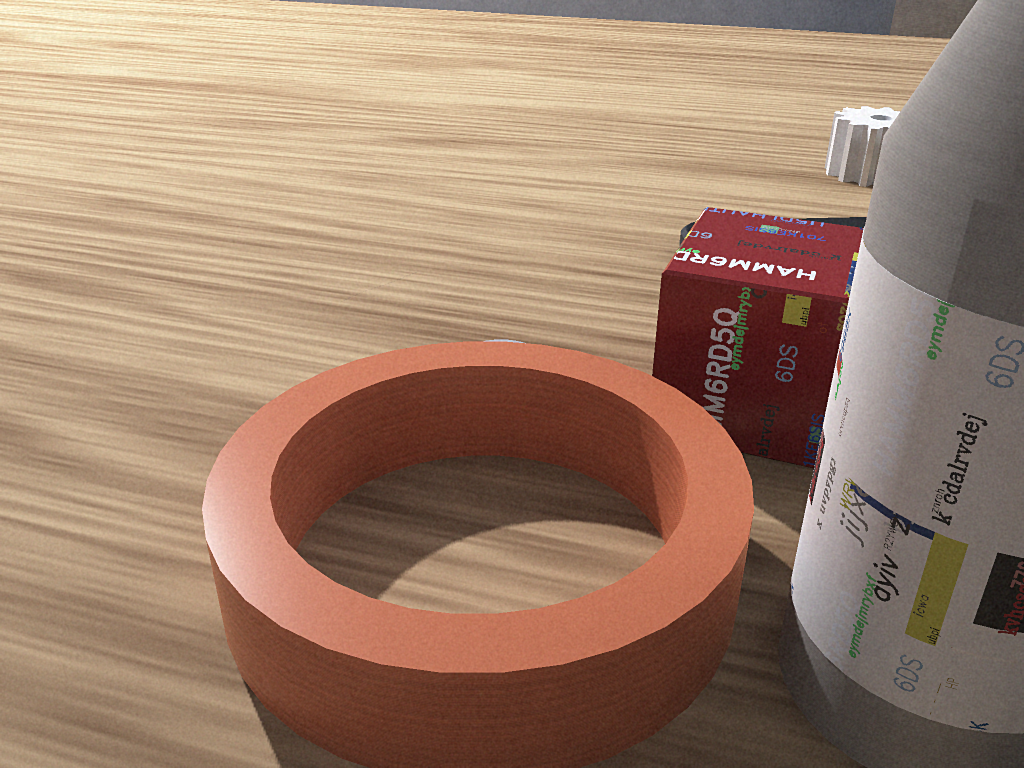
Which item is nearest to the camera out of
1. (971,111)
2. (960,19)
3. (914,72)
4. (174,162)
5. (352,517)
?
(971,111)

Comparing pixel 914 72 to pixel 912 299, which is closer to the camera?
pixel 912 299

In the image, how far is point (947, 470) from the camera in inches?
4.60

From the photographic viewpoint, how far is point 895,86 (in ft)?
1.769

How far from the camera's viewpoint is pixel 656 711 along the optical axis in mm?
148

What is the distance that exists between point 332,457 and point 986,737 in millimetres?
128

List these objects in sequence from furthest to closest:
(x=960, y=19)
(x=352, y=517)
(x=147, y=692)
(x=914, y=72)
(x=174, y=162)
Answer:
(x=960, y=19) → (x=914, y=72) → (x=174, y=162) → (x=352, y=517) → (x=147, y=692)

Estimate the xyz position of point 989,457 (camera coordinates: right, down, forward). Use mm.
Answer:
(58, 9, 113)

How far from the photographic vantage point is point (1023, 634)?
0.123 meters

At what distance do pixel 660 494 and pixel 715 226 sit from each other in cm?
7.2

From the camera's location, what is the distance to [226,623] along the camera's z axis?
6.31 inches

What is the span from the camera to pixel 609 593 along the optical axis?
0.474 ft

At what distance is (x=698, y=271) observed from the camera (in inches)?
7.98

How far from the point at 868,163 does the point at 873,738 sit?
29.3 cm

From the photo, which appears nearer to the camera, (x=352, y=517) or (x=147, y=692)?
(x=147, y=692)

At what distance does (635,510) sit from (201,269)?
0.181 meters

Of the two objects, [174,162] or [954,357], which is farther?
[174,162]

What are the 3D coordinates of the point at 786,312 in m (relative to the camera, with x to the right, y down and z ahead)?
(0.058, -0.015, 0.197)

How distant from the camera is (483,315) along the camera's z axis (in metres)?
0.281

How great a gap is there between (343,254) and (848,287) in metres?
0.181

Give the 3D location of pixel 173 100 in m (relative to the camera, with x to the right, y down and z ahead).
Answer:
(-0.182, -0.152, 0.503)

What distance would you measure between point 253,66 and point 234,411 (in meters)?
0.407

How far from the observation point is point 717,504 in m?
0.164
